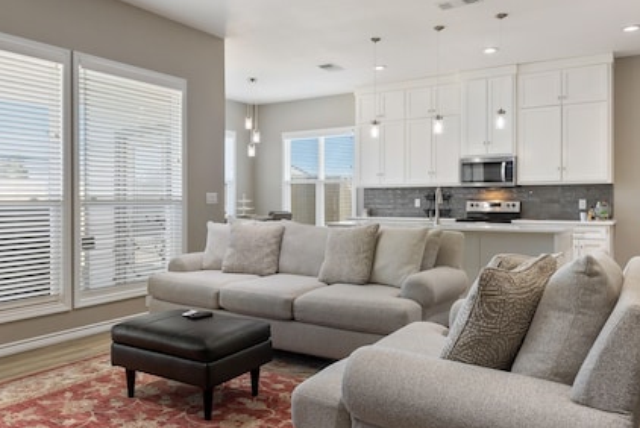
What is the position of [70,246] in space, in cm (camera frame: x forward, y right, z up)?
(433, -208, -27)

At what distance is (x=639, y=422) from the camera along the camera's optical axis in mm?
1365

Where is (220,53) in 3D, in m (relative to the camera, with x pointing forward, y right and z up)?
(5.82, -1.11, 1.78)

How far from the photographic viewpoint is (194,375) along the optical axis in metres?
2.67

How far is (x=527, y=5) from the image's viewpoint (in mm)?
4795

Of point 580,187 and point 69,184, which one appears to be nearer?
point 69,184

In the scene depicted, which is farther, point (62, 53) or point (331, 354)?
point (62, 53)

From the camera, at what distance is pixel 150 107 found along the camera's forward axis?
5.11m

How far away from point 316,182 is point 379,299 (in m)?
5.80

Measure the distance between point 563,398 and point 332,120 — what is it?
769 centimetres

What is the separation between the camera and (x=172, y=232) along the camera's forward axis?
5351 mm

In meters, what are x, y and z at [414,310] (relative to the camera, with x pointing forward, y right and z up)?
(3.22, 0.58, -0.60)

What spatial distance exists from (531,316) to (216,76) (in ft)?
16.0

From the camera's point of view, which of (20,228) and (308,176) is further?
(308,176)

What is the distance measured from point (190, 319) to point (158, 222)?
2418 mm

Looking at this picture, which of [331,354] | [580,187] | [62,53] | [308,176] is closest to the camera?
[331,354]

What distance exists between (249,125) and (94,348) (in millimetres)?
4846

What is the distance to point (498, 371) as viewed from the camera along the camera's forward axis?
155 cm

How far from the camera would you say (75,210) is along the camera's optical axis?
438 centimetres

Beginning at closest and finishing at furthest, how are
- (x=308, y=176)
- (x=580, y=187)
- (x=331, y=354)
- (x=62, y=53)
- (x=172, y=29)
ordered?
1. (x=331, y=354)
2. (x=62, y=53)
3. (x=172, y=29)
4. (x=580, y=187)
5. (x=308, y=176)

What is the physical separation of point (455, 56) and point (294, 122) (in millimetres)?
3465

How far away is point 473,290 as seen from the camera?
64.6 inches

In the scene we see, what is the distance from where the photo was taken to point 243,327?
9.60ft
